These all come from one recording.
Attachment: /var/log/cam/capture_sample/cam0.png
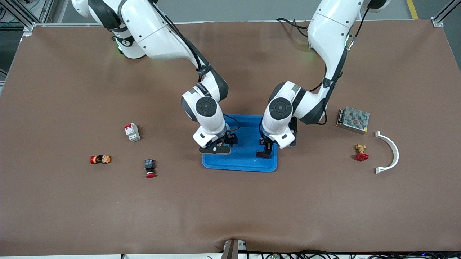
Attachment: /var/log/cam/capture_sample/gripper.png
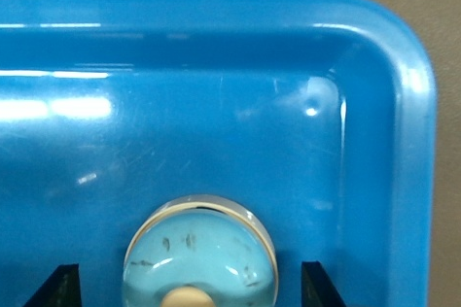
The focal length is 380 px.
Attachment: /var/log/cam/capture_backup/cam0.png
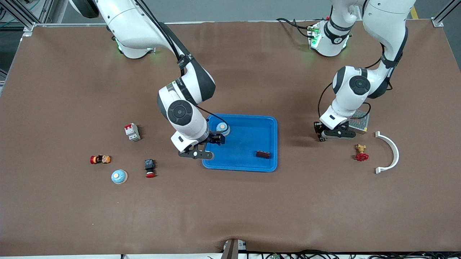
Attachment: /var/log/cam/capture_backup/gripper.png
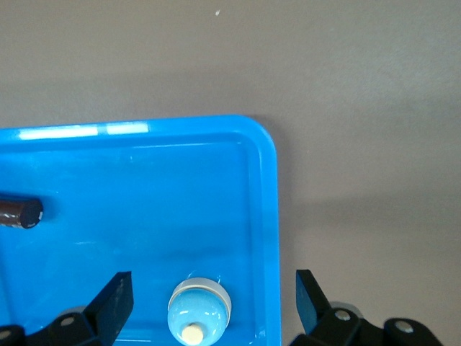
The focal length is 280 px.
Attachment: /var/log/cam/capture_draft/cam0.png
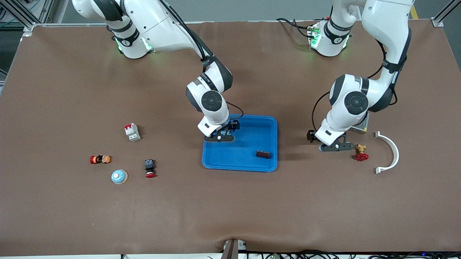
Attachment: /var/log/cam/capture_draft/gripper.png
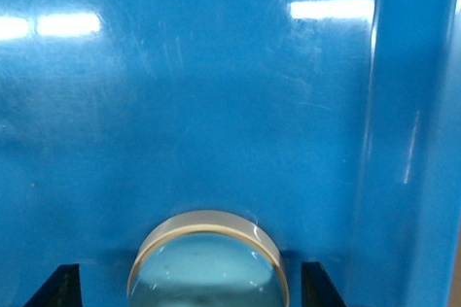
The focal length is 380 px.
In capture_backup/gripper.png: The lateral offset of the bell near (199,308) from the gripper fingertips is 18 mm to the left.
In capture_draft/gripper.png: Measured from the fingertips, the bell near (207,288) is 42 mm away.
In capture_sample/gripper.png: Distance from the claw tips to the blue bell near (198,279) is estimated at 39 mm.
